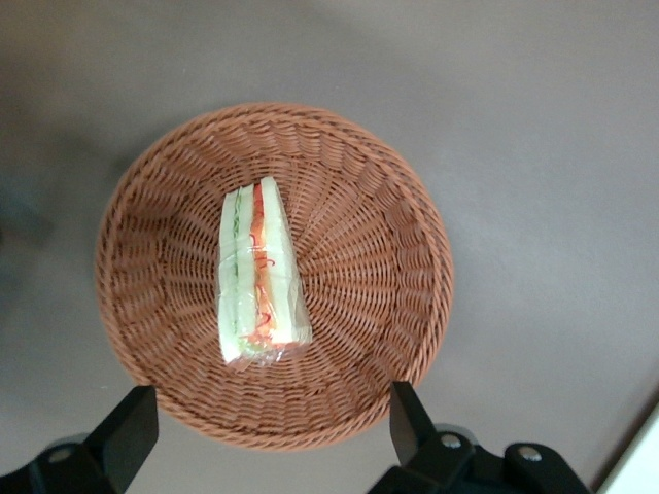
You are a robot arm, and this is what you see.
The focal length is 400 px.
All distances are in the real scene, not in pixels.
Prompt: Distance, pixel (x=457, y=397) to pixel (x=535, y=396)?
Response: About 7.8 centimetres.

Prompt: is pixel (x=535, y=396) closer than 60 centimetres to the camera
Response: Yes.

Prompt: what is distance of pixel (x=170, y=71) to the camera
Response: About 34.6 centimetres.

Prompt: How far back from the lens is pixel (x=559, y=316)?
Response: About 38.2 centimetres.

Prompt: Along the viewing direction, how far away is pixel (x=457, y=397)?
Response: About 39.8 centimetres.

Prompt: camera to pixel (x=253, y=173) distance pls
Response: About 34.7 centimetres.

